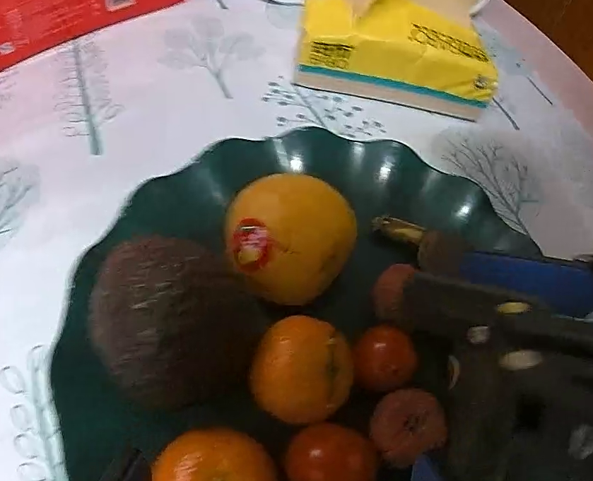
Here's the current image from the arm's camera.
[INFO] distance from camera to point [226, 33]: 31 cm
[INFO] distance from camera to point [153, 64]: 28 cm
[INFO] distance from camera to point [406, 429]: 14 cm
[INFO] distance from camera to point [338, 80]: 27 cm
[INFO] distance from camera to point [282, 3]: 35 cm
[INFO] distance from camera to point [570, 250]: 24 cm
